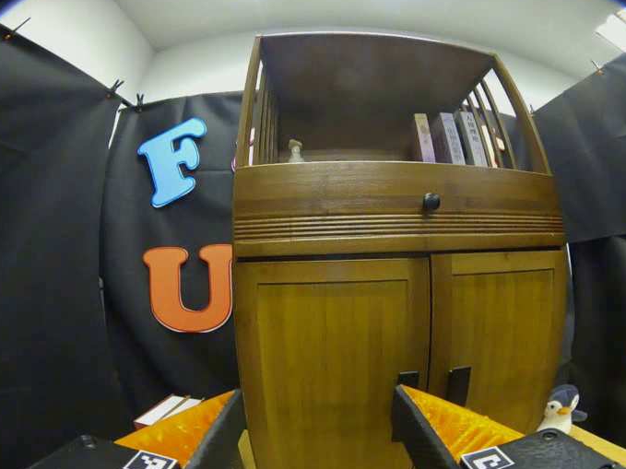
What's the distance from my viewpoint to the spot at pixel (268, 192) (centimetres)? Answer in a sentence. It's roughly 38.4 centimeters from the lens.
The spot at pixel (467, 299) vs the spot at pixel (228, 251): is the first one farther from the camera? No
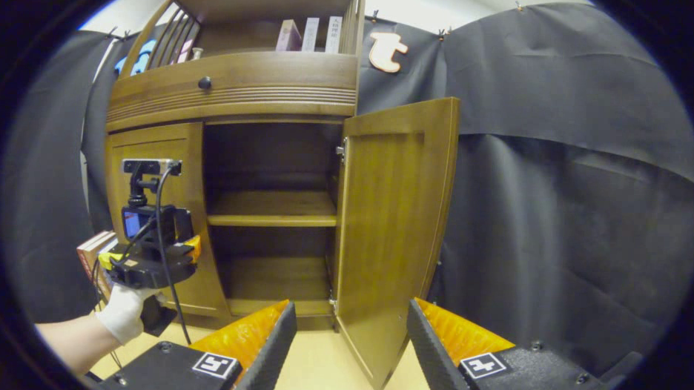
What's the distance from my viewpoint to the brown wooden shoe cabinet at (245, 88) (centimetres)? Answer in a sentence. It's roughly 34.6 centimeters from the lens.
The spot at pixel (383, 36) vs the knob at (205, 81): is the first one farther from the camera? Yes
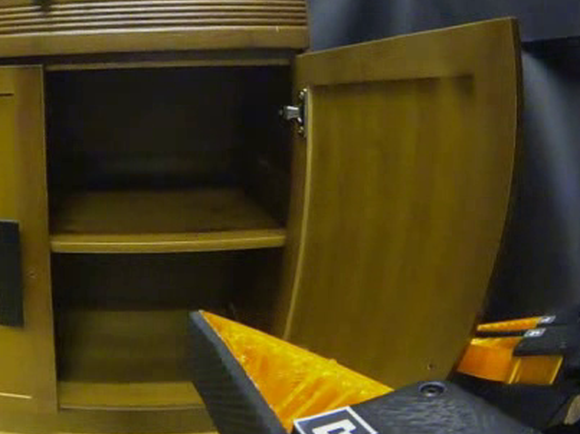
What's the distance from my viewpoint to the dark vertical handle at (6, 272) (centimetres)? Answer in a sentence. It's roughly 38.5 centimeters from the lens.
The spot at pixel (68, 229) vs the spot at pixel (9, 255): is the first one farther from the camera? Yes
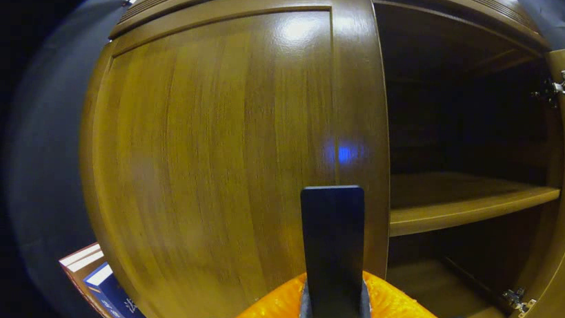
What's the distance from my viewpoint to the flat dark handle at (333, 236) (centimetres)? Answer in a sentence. It's roughly 9.6 centimeters from the lens.
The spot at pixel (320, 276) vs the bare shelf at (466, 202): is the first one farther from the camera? No
